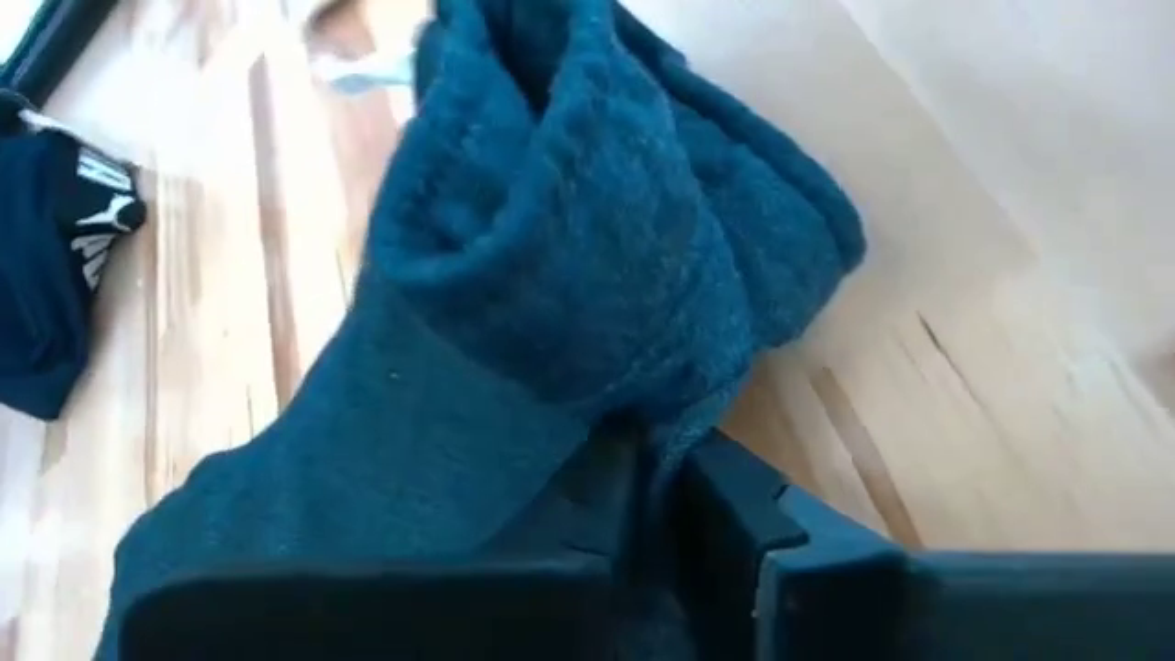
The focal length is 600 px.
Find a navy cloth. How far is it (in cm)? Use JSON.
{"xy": [55, 246], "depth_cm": 30.0}
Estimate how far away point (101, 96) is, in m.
0.43
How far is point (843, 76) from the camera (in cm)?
13.3
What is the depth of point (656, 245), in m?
0.10
